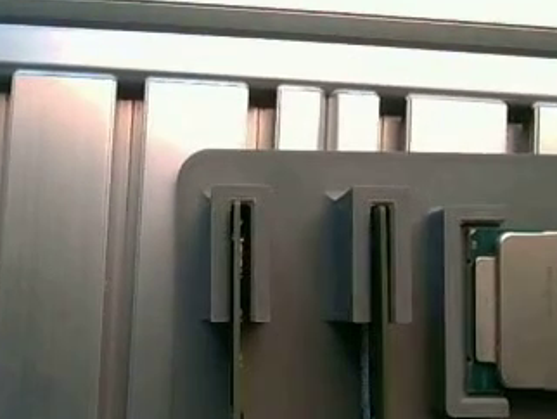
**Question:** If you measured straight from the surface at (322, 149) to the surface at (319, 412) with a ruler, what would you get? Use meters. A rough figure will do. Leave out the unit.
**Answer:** 0.08

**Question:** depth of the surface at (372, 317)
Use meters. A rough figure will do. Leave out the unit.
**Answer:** 0.18

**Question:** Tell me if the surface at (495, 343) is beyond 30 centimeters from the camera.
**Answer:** No

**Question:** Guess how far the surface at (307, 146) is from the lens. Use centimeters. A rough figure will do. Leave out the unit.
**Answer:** 21

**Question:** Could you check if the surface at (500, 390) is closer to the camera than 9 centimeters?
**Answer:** No

